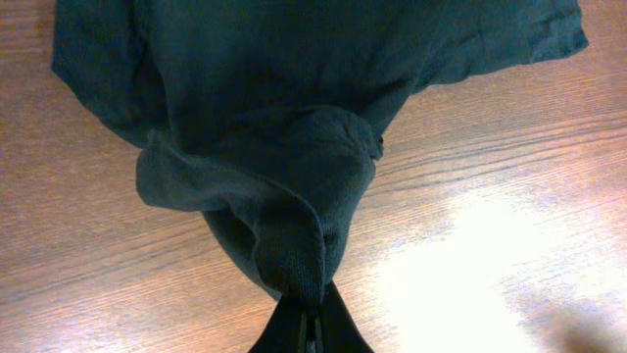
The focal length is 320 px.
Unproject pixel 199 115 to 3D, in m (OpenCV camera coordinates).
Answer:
(-0.089, -0.048, 0.247)

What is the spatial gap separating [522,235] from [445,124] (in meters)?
0.155

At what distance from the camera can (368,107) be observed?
27.7 cm

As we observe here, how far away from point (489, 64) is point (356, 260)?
0.731 feet

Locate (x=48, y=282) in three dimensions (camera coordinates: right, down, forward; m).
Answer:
(-0.198, 0.079, 0.234)

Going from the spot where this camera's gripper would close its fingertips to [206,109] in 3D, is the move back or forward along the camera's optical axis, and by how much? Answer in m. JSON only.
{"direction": "forward", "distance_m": 0.152}

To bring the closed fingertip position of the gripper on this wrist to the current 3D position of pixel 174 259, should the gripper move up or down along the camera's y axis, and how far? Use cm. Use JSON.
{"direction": "down", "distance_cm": 3.2}

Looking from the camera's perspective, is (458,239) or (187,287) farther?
(458,239)

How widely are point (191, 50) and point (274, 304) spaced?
8.60 inches

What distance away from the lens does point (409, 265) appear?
12.11 inches

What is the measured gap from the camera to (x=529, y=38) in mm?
301

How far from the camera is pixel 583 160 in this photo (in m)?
0.343

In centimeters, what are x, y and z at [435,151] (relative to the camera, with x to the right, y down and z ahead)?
(11.4, -2.4, 29.9)

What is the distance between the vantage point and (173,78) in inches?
9.32

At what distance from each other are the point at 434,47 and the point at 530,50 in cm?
10.5

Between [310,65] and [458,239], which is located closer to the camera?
[310,65]

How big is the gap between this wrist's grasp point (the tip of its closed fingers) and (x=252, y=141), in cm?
18.0

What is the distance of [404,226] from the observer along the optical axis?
0.300 metres

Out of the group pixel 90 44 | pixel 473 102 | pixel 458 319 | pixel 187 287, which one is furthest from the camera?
pixel 458 319

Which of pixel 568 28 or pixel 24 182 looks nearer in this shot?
pixel 24 182

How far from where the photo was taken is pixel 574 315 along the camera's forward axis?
1.212 feet

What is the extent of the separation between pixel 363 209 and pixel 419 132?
8.7 centimetres

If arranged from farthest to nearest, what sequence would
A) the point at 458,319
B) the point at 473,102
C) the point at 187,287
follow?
the point at 458,319 → the point at 473,102 → the point at 187,287

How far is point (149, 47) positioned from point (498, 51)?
30.2 cm

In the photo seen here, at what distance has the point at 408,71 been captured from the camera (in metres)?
0.277

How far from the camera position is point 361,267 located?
29.5 cm

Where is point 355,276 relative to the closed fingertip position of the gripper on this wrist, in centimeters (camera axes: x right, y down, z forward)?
(3.9, 5.8, 19.9)
